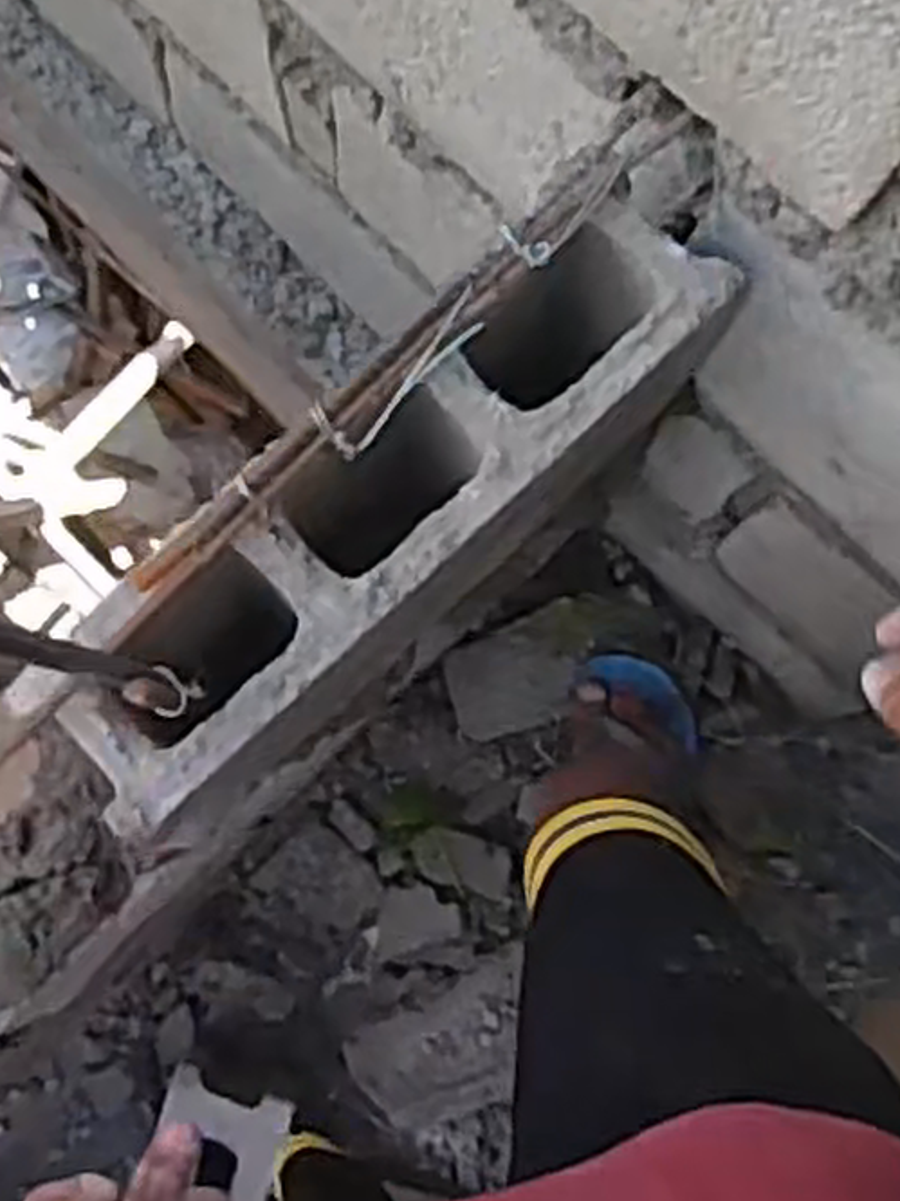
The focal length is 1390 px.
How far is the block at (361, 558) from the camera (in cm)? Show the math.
Opposite edges: (121, 835), (720, 259)
Actual size ≈ 42.9 cm
Size in pixels = √((720 − 121)² + (835 − 259)²) = 831 px
Depth = focal length × actual size / size in pixels = 1390 × 42.9 / 831 = 71.8 cm
